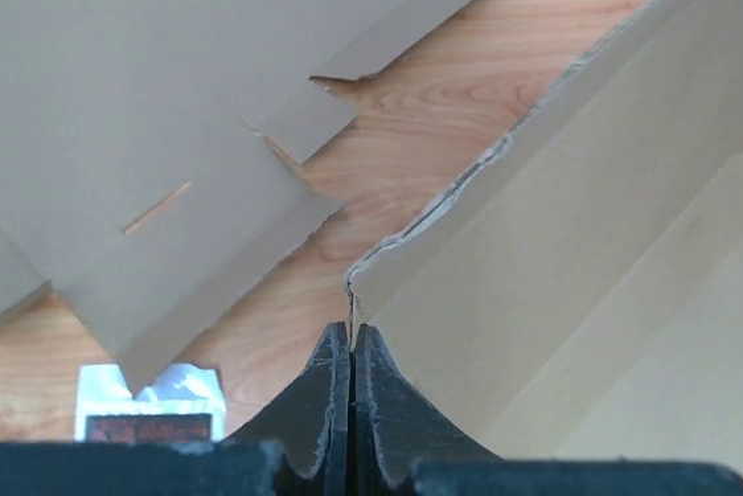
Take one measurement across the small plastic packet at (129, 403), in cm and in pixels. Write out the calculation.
True size ≈ 9.6 cm
Endpoints: (77, 403), (225, 403)
Apparent size = 225 − 77 = 148 px
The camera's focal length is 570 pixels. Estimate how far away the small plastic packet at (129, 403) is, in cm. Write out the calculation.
Depth = focal length × true size ÷ apparent size = 570 × 9.6 ÷ 148 = 37.0 cm
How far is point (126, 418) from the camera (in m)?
0.37
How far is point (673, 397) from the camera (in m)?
0.39
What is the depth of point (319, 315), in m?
0.40
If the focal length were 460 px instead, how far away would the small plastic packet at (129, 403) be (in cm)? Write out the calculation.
Depth = focal length × true size ÷ apparent size = 460 × 9.6 ÷ 148 = 29.8 cm
